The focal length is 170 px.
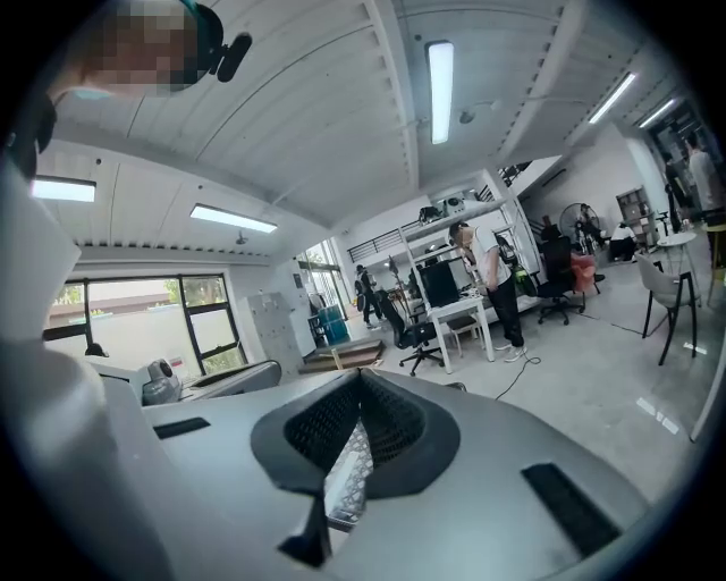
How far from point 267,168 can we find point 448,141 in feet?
8.060

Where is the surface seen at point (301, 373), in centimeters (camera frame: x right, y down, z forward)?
(-129.3, 177.2, 325.5)

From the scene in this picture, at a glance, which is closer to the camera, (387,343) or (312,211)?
(312,211)

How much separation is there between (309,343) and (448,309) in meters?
3.264

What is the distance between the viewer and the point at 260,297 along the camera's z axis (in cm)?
302.0

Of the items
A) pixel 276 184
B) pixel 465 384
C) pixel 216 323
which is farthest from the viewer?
pixel 216 323

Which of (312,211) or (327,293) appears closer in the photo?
(312,211)

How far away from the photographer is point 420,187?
110.64 inches

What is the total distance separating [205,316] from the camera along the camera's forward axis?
2.517 m

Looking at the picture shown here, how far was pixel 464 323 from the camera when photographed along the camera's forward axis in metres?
1.980

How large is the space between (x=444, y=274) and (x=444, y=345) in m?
0.781

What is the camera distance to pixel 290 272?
4676 mm

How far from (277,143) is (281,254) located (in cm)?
287.8

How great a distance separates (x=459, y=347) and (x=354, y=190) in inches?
110.47

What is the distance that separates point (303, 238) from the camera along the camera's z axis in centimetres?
359.7

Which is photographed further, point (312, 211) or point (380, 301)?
point (312, 211)

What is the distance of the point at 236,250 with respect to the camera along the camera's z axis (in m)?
2.981

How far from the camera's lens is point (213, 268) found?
2.742 meters

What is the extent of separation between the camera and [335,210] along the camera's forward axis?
3.017 meters

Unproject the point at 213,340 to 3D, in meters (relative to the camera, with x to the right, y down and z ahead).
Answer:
(-2.773, 0.966, 2.521)

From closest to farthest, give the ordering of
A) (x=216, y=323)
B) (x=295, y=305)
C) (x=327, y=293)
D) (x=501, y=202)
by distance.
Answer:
(x=501, y=202) < (x=216, y=323) < (x=295, y=305) < (x=327, y=293)

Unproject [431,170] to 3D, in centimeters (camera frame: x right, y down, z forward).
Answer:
(120.3, -208.1, 255.1)

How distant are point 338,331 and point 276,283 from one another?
6.685 ft
